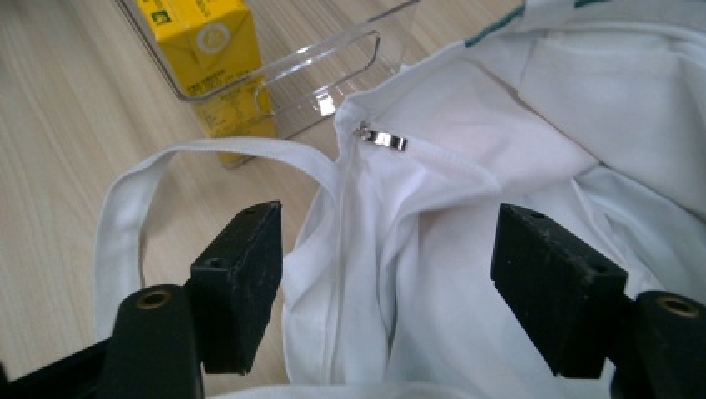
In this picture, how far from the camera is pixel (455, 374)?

It's roughly 7.7 inches from the lens.

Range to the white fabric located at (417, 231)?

8.3 inches or so.

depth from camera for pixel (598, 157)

The camera is 8.7 inches from pixel (598, 157).

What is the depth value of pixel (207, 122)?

Maybe 7.6 inches.

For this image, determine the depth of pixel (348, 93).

That's 10.5 inches.

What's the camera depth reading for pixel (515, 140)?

The camera is 8.5 inches from pixel (515, 140).

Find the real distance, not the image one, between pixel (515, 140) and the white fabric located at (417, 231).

approx 3.2 inches

